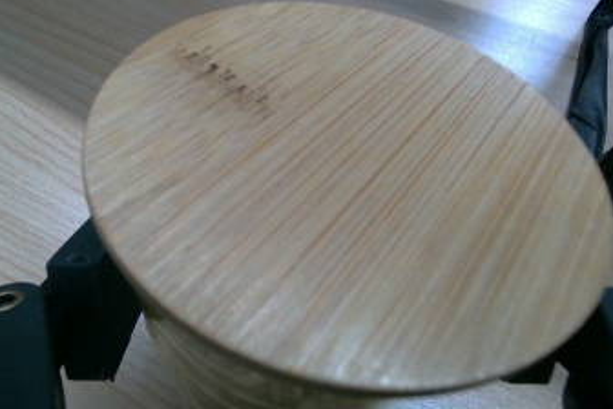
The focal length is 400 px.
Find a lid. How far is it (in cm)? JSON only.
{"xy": [343, 190], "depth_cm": 4.4}
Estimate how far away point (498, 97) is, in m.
0.056
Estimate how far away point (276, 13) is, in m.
0.066
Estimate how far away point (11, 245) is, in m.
0.130
